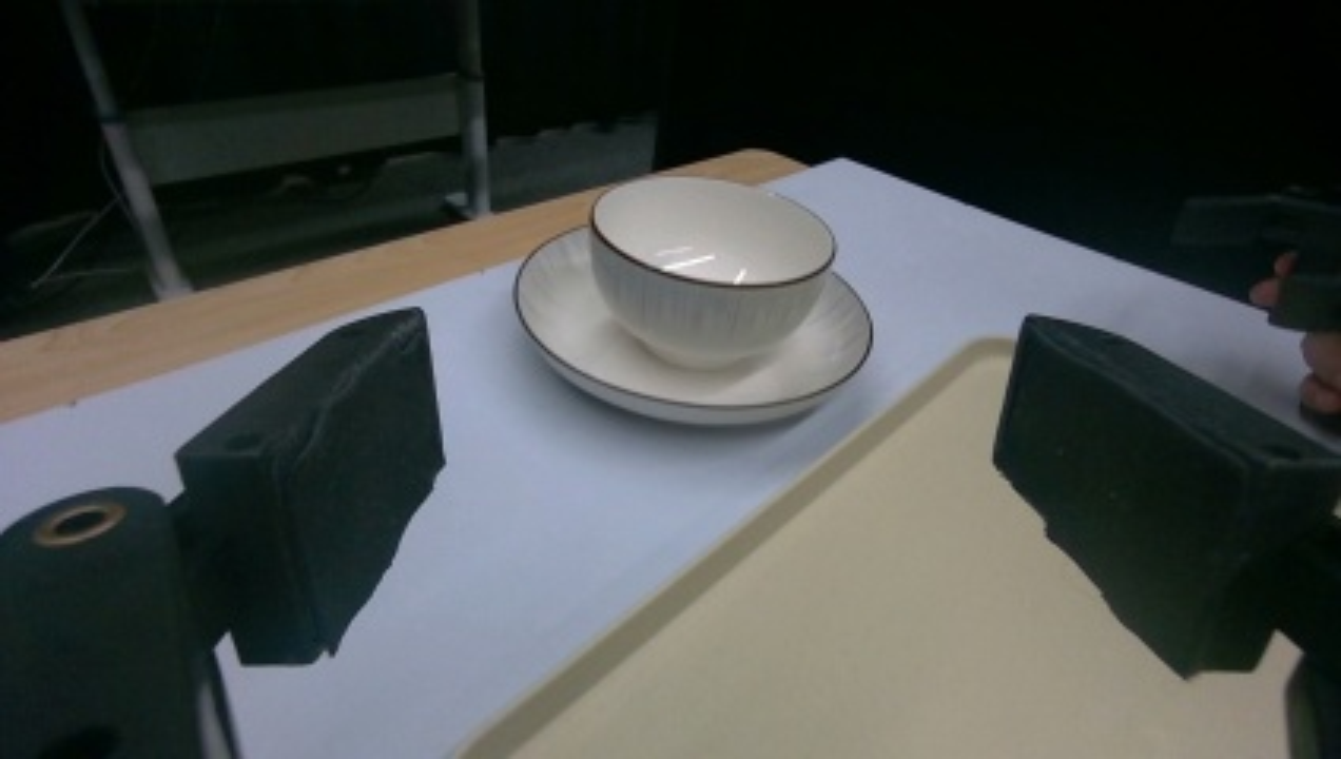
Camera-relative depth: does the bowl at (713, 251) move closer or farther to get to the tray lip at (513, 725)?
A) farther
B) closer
B
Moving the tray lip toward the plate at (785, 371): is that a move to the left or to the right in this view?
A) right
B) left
A
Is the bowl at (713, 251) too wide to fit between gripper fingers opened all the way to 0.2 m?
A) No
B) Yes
A
